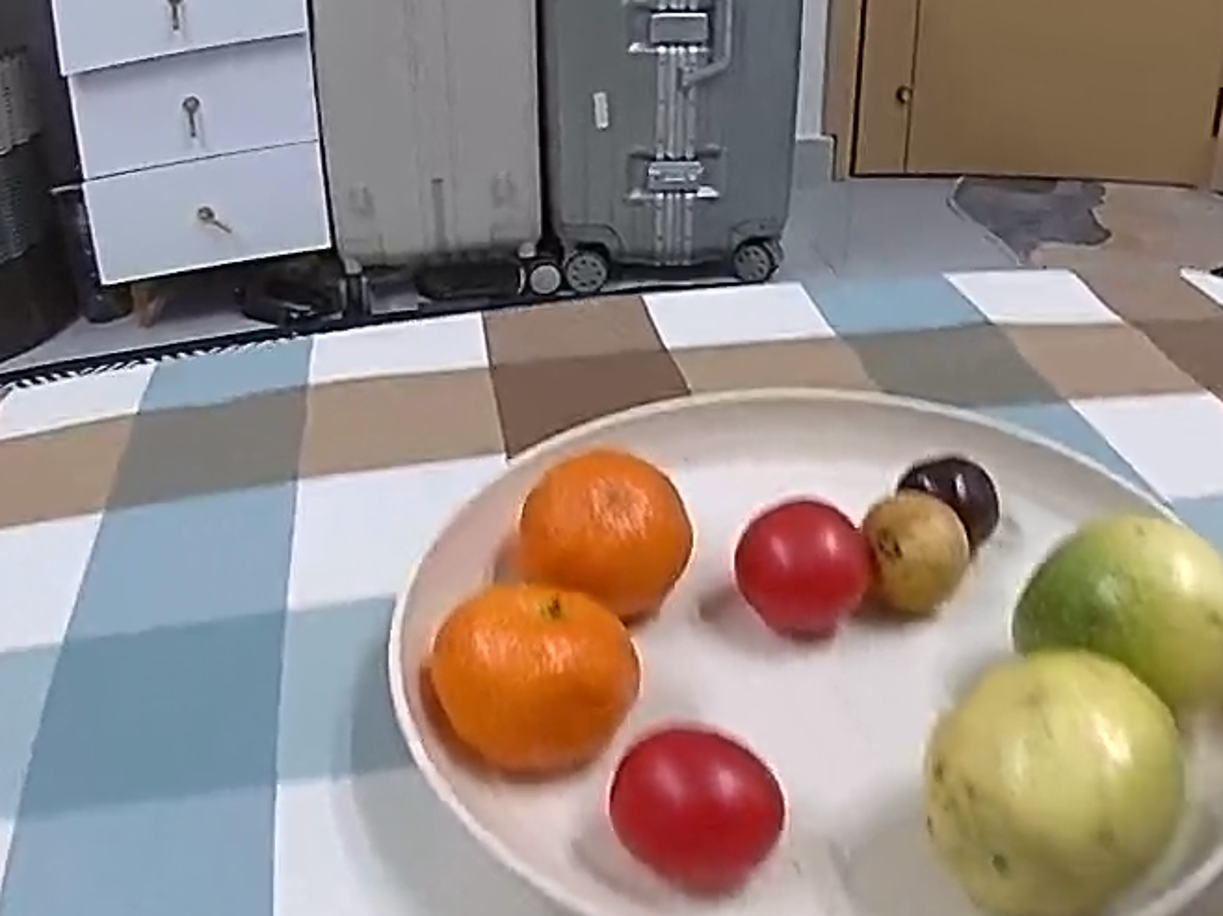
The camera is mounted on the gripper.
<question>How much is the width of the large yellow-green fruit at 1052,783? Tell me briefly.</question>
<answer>roughly 5.4 centimeters</answer>
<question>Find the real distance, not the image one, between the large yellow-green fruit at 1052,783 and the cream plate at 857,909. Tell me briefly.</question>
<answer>I get 5.7 centimeters.</answer>
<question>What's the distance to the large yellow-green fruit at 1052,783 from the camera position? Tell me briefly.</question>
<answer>21.0 centimeters from the camera.</answer>
